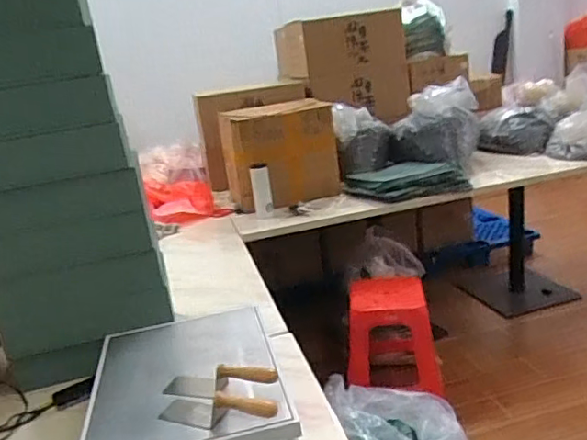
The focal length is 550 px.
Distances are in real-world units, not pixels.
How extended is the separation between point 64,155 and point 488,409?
1.724 meters

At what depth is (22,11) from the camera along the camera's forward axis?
96.7cm

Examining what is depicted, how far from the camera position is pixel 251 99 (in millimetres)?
2539

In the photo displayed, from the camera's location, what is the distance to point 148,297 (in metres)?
1.220

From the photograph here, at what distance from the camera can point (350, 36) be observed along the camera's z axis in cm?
269.5

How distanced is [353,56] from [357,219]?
3.075 feet

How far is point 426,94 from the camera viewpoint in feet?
8.219

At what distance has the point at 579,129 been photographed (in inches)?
96.34

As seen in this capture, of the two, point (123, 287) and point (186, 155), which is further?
point (186, 155)

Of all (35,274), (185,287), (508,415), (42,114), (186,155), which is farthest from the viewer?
(186,155)

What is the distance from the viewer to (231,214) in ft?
7.459

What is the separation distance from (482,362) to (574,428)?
477 mm

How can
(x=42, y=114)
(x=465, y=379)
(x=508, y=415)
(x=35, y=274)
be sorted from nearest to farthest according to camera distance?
(x=42, y=114), (x=35, y=274), (x=508, y=415), (x=465, y=379)

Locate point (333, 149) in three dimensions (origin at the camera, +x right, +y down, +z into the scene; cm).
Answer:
(17.5, -30.6, 240.4)

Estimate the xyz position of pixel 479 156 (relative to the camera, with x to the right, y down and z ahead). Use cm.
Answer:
(85.8, -29.3, 257.8)

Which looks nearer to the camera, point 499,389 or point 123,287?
point 123,287

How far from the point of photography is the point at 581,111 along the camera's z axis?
97.74 inches

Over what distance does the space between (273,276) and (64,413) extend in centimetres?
133.6

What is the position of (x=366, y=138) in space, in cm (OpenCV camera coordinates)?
(33.0, -36.7, 249.7)

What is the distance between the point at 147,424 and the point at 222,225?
1.406m

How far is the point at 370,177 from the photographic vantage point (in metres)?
2.310

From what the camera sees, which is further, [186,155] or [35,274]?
[186,155]

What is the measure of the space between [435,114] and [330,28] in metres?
0.689
